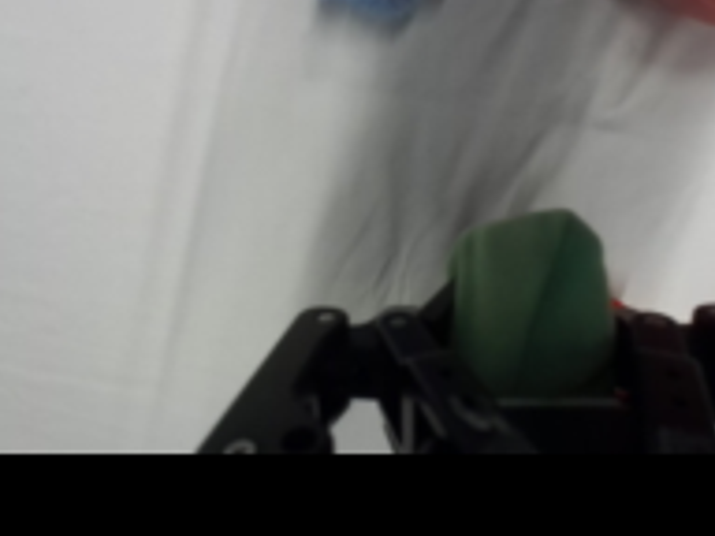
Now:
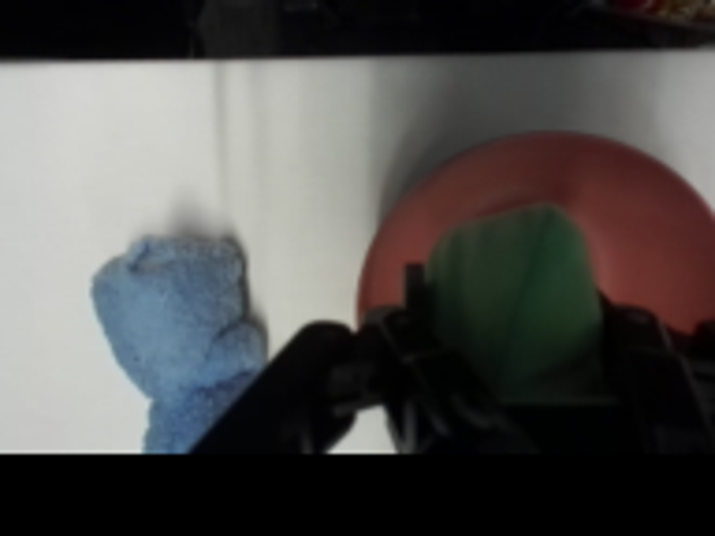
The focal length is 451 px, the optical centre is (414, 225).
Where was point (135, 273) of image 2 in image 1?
out of view
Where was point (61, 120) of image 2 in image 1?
out of view
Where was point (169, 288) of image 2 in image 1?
out of view
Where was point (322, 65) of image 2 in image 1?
out of view
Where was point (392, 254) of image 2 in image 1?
out of view
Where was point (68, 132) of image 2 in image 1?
out of view
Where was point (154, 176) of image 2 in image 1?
out of view
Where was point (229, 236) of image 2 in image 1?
out of view
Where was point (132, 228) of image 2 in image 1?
out of view
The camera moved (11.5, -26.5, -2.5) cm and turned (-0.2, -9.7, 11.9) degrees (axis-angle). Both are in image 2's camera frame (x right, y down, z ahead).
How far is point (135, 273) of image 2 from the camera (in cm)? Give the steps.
In image 1: out of view, so can't triangulate
Depth ≈ 22.9 cm
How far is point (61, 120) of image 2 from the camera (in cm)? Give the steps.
In image 1: out of view, so can't triangulate
Depth ≈ 26.5 cm
